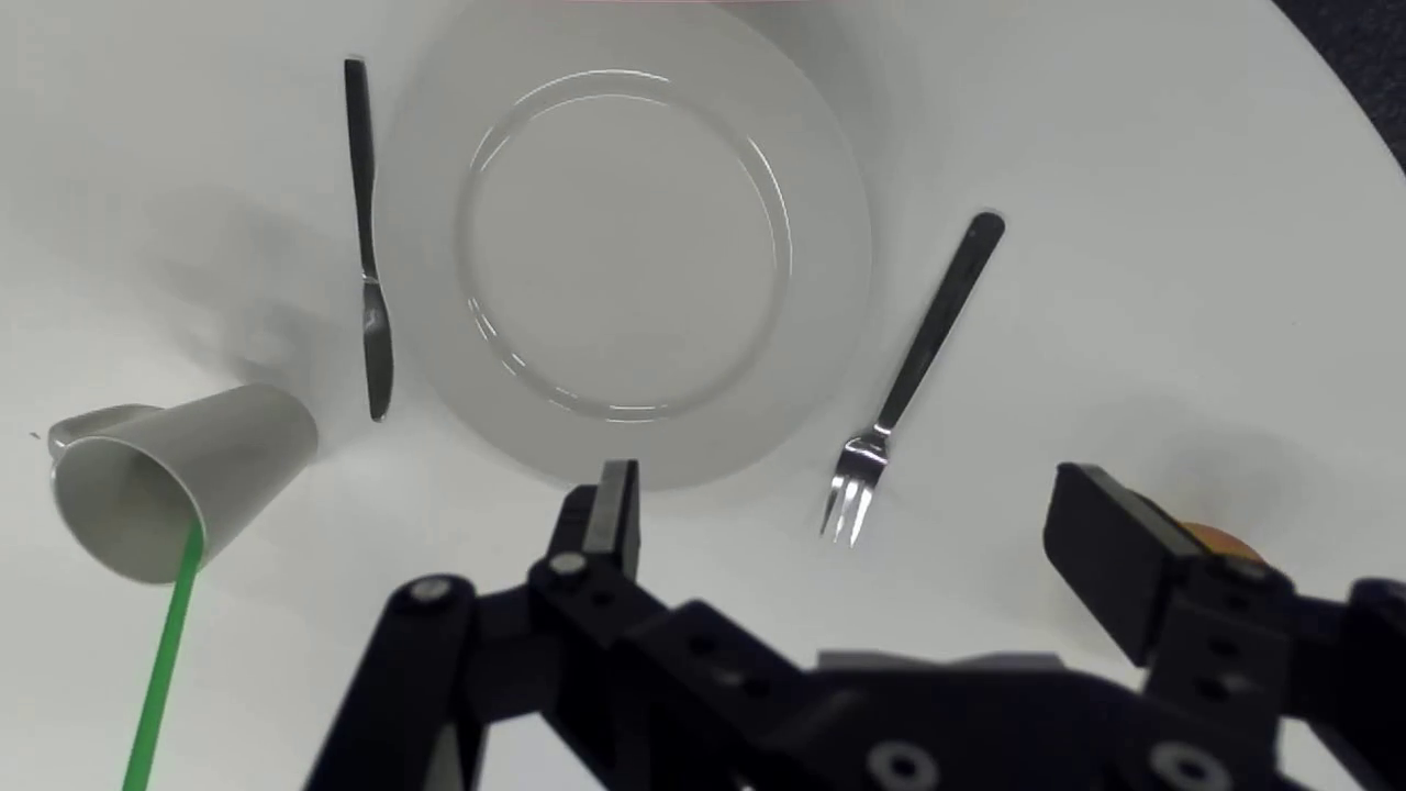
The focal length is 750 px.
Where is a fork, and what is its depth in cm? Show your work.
Position in the image: (910, 372)
Opposite edges: (834, 527), (983, 212)
Apparent size = sqrt((983 - 834)^2 + (527 - 212)^2) = 348 px
Actual size: about 18.8 cm
Distance = focal length * actual size / apparent size = 750 * 18.8 / 348 = 40.5 cm
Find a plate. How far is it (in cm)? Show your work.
Position in the image: (626, 252)
Opposite edges: (375, 240), (870, 248)
Apparent size = sqrt((870 - 375)^2 + (248 - 240)^2) = 495 px
Actual size: about 25.4 cm
Distance = focal length * actual size / apparent size = 750 * 25.4 / 495 = 38.5 cm
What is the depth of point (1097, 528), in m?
0.139
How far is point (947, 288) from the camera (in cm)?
37.5
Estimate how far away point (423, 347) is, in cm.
41.5
